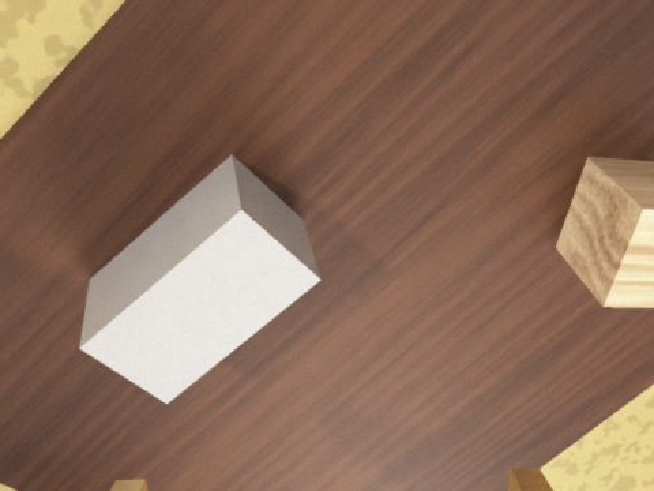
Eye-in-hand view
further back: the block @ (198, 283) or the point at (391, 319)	the point at (391, 319)
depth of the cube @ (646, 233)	22 centimeters
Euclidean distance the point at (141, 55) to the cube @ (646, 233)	15 centimeters
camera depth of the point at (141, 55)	20 centimeters
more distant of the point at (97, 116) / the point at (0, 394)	the point at (0, 394)
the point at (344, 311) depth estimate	26 centimeters
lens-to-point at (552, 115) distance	23 centimeters
